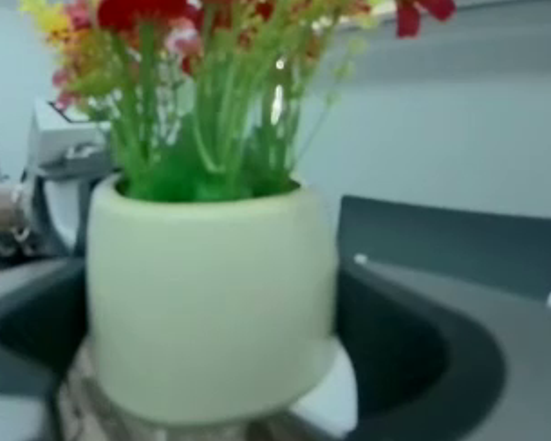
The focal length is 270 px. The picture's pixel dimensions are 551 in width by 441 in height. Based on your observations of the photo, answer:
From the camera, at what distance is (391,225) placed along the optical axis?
87.7cm

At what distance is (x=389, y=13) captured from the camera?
0.90m

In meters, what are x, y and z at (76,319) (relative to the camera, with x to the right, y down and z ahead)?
(-0.056, 0.034, 0.070)

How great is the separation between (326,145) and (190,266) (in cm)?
125.1

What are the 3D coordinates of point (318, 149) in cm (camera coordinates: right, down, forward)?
(20.8, -32.0, 125.9)

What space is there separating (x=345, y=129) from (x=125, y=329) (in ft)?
4.01

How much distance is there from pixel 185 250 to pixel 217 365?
3.2 centimetres

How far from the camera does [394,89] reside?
3.303 feet

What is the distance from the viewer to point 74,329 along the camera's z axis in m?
0.07

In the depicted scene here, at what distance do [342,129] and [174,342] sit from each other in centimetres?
122.7

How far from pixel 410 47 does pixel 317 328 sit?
1203 millimetres

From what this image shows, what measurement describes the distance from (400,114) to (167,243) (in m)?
1.17

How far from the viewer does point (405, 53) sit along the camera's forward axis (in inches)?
37.11

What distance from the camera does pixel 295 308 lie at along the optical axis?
7.3 cm

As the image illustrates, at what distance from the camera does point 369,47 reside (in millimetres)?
1014

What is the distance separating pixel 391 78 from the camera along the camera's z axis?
3.282 feet

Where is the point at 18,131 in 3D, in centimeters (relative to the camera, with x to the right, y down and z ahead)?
(-260.4, -76.2, 190.2)

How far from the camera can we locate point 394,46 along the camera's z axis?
0.95 m
